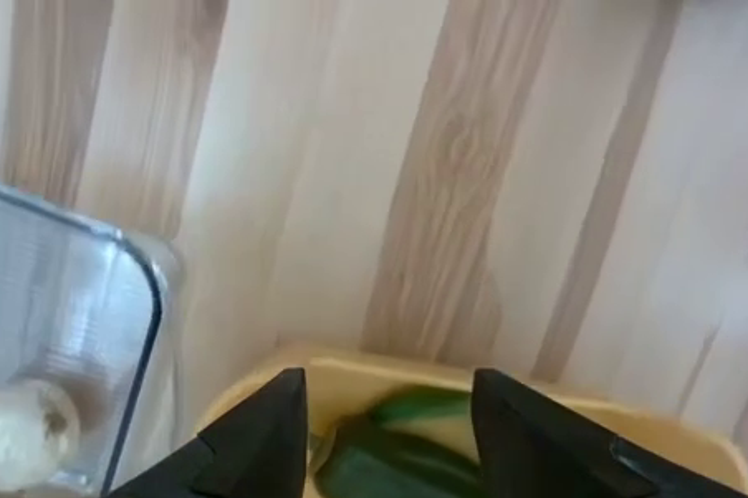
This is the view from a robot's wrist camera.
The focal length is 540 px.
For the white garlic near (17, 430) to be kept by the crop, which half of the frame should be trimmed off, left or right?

right

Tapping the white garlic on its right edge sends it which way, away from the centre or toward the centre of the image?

away from the centre

